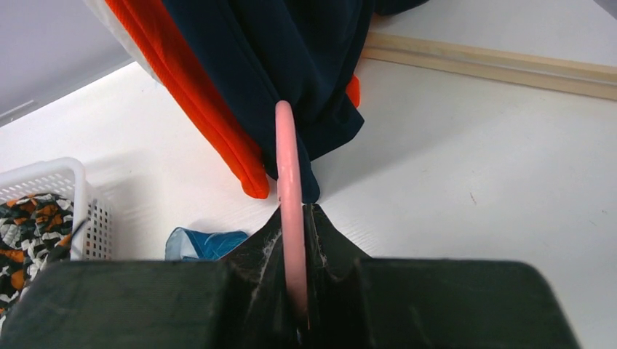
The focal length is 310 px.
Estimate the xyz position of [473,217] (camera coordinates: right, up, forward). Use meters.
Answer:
(0.204, -0.054, 0.381)

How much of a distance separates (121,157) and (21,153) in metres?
0.22

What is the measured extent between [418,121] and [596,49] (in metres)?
0.26

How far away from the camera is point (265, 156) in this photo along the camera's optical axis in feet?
1.22

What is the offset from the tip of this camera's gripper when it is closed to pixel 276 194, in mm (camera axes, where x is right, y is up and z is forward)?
(-39, -12, 294)

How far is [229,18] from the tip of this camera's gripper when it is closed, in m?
0.12

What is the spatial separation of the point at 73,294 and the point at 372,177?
408mm

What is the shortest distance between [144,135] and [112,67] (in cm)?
19.3

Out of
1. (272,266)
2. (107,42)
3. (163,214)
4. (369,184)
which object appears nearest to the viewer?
(272,266)

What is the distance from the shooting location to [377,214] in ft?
1.33

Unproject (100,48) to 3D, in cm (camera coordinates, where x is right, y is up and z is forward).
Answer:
(-38.6, 23.4, 58.4)

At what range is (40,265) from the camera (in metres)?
0.39

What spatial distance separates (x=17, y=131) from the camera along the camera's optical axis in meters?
0.59

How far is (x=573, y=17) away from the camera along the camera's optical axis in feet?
1.46

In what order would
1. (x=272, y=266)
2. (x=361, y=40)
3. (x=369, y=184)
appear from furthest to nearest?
1. (x=369, y=184)
2. (x=361, y=40)
3. (x=272, y=266)

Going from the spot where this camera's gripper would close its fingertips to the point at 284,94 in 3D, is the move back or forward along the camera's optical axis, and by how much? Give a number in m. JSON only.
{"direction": "forward", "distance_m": 0.112}

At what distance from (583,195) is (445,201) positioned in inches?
6.05

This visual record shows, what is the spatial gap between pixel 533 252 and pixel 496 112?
0.605ft

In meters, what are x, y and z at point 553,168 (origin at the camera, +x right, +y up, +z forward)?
(0.304, 0.006, 0.381)

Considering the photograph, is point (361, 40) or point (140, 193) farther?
point (140, 193)

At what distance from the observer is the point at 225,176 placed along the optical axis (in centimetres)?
46.8

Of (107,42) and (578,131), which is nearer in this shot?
(578,131)

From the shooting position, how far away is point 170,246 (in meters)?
0.41

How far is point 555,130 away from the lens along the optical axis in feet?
1.30

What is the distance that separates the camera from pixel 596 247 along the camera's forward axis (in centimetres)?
34.5

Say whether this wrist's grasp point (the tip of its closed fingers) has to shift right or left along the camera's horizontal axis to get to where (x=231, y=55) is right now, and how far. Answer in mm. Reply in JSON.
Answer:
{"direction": "left", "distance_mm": 44}

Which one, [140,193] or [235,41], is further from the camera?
[140,193]
